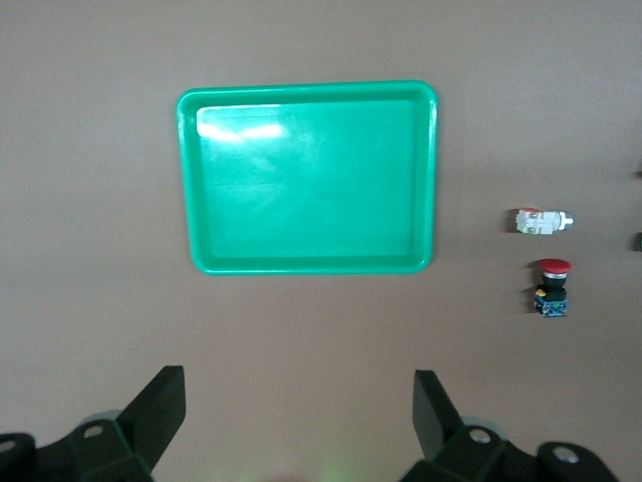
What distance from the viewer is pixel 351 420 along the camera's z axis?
2.084 feet

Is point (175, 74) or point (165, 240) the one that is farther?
point (165, 240)

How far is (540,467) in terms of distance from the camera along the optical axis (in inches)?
3.84

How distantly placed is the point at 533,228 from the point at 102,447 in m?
0.537

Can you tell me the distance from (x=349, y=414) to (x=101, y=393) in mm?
414

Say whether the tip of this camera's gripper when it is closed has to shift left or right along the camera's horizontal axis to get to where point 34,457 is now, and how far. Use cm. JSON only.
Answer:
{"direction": "left", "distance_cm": 6.3}

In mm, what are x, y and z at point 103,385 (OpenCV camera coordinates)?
(-365, 232, 639)

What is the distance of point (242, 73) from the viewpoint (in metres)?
0.510

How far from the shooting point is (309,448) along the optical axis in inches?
25.69

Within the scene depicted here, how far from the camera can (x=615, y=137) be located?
512 millimetres

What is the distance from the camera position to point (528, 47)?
19.23 inches

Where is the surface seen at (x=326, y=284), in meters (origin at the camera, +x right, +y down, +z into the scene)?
(0.003, 0.058, 0.578)

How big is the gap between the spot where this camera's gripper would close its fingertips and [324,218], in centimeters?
40.1

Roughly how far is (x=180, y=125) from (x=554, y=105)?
491 millimetres

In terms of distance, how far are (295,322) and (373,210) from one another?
208mm

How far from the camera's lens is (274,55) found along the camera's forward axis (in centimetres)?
50.3

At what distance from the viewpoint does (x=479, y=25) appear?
19.07 inches

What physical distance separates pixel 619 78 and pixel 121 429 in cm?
63.8

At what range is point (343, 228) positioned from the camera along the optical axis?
55.5cm

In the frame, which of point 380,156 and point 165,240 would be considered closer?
point 380,156

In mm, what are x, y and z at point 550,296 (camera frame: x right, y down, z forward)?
(315, 72, 539)

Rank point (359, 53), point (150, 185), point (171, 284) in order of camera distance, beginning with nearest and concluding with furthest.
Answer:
point (359, 53), point (150, 185), point (171, 284)

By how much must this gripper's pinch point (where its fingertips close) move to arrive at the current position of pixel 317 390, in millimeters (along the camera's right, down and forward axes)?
(0, 170, 460)

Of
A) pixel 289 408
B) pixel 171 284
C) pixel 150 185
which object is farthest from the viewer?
pixel 289 408

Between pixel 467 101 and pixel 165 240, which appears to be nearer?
pixel 467 101

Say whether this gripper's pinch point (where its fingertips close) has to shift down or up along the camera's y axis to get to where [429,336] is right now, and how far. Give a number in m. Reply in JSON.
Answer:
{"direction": "down", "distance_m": 0.077}

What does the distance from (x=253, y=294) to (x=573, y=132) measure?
498 millimetres
